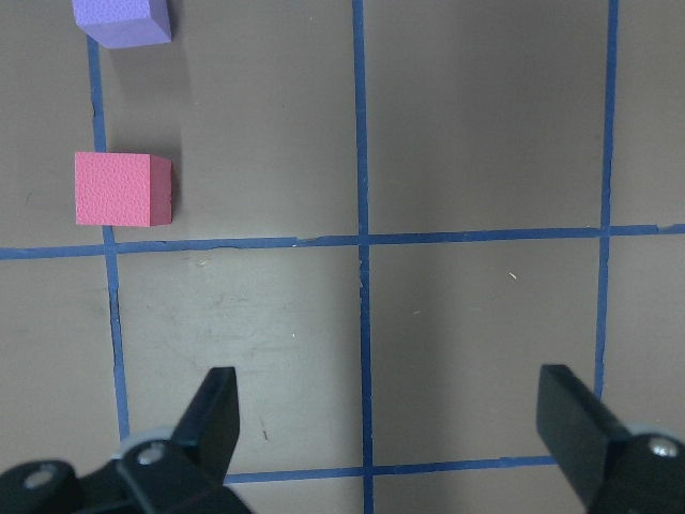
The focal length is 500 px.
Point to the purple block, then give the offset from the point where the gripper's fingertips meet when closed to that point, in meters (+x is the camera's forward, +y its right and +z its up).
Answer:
(122, 20), offset (0.232, -0.191, 0.223)

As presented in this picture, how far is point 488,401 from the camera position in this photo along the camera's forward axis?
0.510 metres

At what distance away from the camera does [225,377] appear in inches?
5.33

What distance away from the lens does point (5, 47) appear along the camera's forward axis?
1.459 feet

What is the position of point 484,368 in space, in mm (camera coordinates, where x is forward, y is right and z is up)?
(505, 134, -114)

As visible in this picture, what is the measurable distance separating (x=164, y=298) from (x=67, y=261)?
95mm

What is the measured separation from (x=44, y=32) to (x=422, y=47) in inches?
13.43

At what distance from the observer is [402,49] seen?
1.523 feet

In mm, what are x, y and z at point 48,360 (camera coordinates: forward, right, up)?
(481, -292, -101)

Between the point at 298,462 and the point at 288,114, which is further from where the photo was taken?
the point at 298,462

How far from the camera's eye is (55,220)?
0.465 m

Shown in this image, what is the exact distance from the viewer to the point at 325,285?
48.7 centimetres

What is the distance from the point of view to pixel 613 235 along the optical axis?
49.6cm

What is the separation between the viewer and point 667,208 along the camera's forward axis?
0.496 metres

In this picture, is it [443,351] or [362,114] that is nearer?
[362,114]

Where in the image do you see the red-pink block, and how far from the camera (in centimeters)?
[122,189], 40.8 centimeters

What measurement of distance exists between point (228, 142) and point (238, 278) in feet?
0.421

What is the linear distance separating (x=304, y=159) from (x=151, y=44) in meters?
0.170

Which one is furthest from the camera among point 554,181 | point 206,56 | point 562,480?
point 562,480
